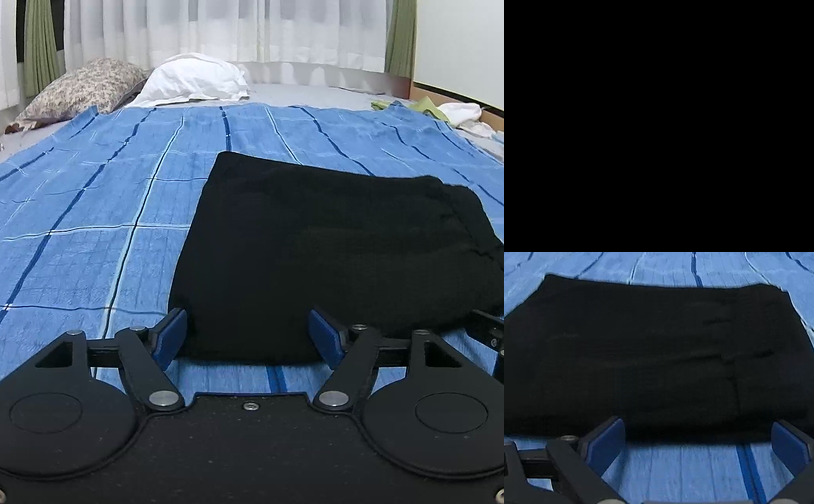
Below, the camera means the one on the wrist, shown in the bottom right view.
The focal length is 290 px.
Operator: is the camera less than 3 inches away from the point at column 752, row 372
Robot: no
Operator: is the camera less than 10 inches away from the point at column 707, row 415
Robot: yes
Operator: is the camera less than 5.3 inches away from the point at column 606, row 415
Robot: no
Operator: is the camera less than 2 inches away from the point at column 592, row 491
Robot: no
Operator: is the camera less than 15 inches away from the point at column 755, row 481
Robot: yes
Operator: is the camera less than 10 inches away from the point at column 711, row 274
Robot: no
